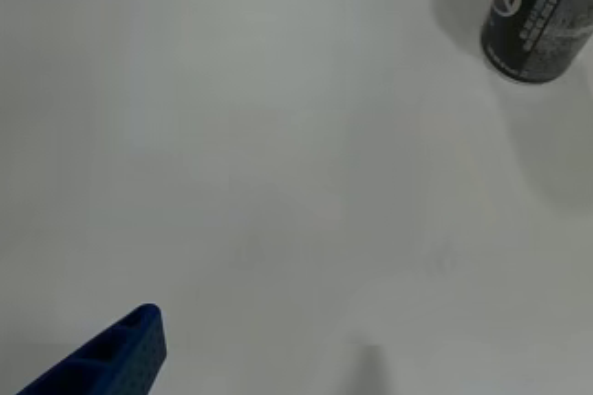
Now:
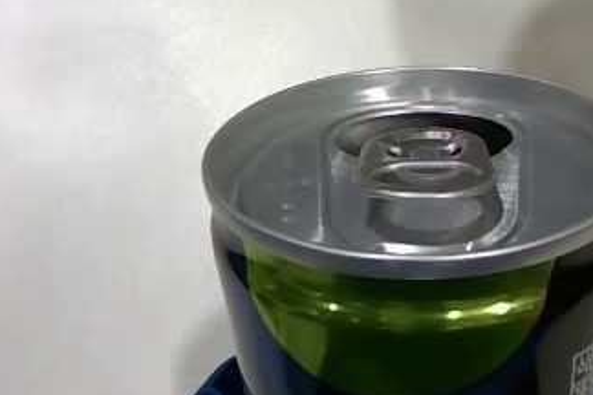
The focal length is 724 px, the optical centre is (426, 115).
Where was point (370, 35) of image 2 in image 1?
out of view
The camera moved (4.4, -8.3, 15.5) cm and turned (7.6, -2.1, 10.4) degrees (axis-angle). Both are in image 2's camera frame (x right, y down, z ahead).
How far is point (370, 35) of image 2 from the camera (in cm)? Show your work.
Match in image 1: out of view, so can't triangulate
Depth ~ 32.7 cm
